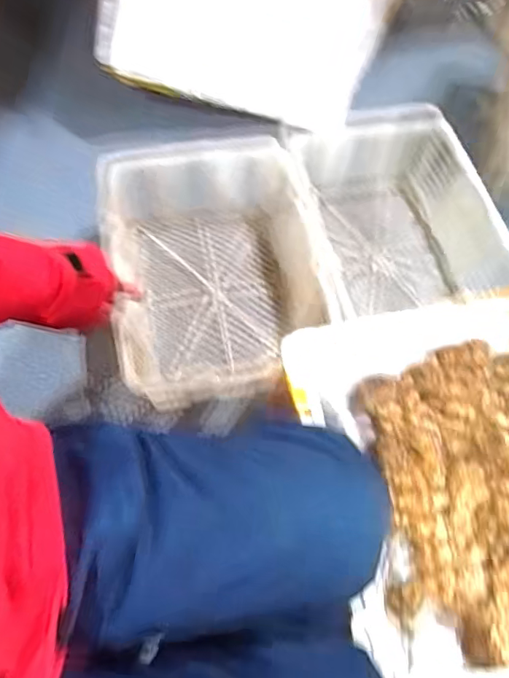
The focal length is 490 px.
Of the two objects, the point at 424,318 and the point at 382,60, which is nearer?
the point at 424,318

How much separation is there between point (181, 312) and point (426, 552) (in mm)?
619

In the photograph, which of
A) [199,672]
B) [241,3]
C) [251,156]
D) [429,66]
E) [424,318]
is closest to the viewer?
[199,672]

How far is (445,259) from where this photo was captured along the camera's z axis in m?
1.046

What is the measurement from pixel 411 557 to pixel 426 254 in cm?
69.5

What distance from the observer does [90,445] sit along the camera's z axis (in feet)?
1.230

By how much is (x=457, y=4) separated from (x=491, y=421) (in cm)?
134.9

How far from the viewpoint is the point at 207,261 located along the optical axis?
3.311 ft

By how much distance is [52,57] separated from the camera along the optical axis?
4.154 ft

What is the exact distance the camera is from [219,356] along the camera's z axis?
91.3 centimetres

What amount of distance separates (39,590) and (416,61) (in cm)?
150.9

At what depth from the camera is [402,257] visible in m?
1.028

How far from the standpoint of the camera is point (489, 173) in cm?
109.1

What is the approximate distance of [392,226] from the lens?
3.441 feet

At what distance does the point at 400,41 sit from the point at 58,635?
1.538m

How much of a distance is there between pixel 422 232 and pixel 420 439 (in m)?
0.650

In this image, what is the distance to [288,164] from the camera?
0.935 m

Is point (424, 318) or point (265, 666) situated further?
point (424, 318)

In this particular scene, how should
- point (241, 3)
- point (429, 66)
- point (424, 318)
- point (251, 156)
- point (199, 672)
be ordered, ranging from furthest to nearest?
point (429, 66), point (241, 3), point (251, 156), point (424, 318), point (199, 672)

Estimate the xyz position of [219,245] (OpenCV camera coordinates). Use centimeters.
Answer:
(-7.4, -19.6, 102.7)

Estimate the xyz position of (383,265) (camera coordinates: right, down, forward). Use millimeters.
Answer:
(270, -153, 1025)

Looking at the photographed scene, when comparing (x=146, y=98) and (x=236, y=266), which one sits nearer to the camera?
(x=236, y=266)

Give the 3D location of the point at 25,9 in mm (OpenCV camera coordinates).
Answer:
(-585, -842, 1253)
